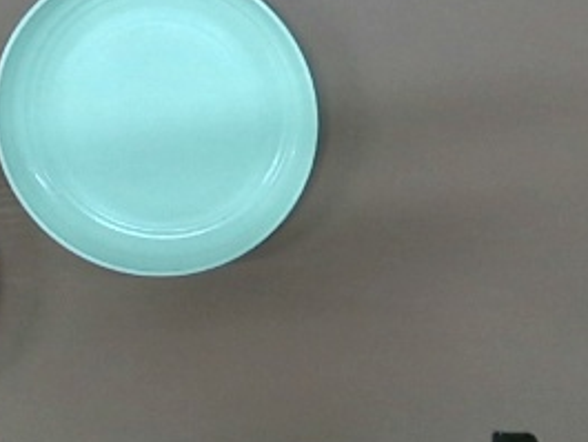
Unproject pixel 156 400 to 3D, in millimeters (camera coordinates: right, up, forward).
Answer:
(-95, -122, 609)

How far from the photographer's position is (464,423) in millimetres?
614

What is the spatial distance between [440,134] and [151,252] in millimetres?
200

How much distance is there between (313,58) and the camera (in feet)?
1.75

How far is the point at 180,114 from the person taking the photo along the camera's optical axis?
54.0cm

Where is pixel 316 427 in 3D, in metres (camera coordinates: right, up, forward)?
(0.015, -0.141, 0.615)

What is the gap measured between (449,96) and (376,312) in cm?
15.3

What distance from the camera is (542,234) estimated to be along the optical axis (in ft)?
1.87

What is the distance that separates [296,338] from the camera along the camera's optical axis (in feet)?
1.95

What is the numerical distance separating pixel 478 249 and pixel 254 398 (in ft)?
0.60

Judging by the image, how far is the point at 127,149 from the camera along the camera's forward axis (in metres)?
0.55

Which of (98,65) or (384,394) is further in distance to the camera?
(384,394)

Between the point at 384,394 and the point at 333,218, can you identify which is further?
the point at 384,394

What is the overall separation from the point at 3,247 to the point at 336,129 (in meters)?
0.23

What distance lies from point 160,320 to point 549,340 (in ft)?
0.86

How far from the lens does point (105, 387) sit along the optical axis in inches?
23.85

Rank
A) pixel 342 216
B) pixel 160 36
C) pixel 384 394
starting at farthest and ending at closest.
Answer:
pixel 384 394 → pixel 342 216 → pixel 160 36

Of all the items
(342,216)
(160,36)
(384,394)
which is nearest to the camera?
(160,36)

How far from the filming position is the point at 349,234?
570 mm

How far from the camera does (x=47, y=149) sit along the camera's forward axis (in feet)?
1.77

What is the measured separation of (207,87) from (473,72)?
0.17 metres

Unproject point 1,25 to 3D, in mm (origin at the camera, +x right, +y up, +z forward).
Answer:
(-183, 122, 525)
